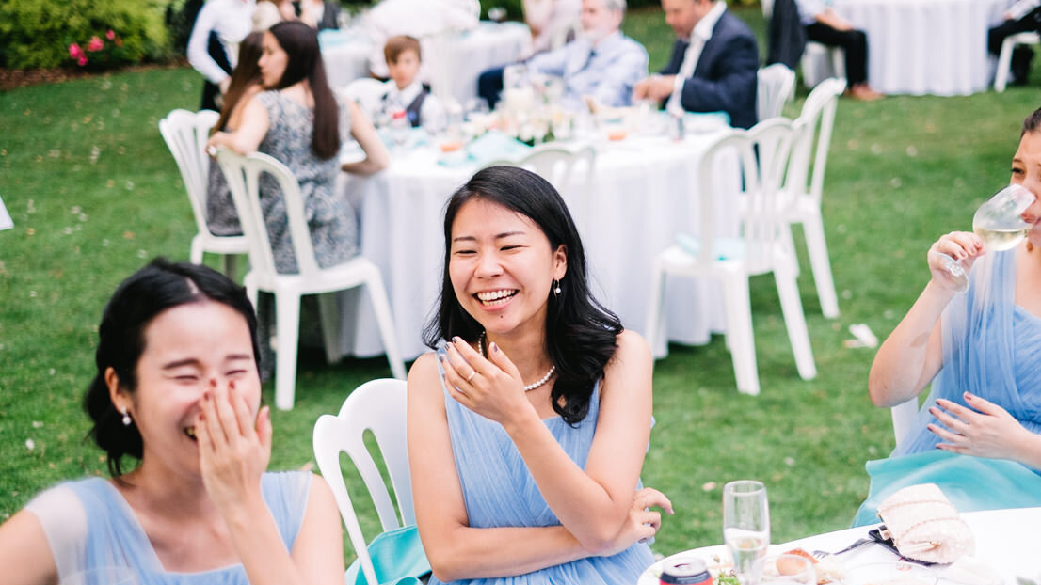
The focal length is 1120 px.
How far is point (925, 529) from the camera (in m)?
1.801
